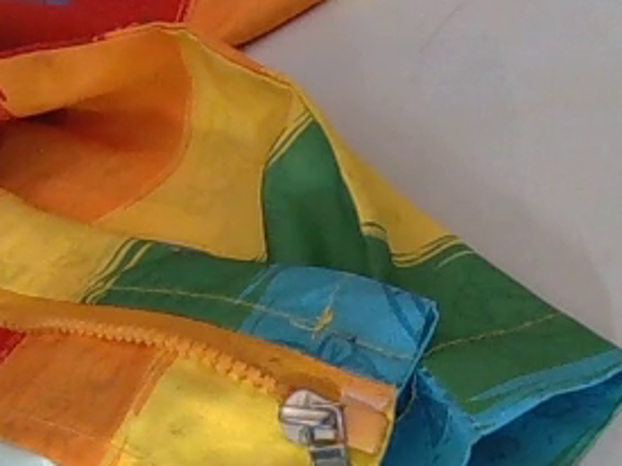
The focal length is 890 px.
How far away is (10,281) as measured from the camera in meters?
0.239

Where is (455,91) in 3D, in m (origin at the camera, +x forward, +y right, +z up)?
(0.267, 0.044, 0.042)

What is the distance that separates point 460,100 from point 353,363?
4.53 inches

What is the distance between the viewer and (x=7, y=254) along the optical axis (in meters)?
0.245

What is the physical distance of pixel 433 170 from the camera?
246mm

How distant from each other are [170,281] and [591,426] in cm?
10.1

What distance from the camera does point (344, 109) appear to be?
0.906ft

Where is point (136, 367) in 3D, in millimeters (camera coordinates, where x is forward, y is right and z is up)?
(192, -36, -28)

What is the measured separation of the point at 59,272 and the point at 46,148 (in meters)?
0.058

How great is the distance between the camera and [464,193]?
0.237 m

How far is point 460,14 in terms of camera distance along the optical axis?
11.59 inches

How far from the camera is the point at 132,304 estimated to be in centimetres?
21.2

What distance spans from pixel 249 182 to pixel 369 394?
89 millimetres

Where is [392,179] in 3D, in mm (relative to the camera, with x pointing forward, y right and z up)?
(248, 23, 15)

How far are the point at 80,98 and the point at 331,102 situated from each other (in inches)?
2.85

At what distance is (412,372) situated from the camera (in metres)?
0.174

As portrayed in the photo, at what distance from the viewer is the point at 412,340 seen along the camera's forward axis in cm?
17.5
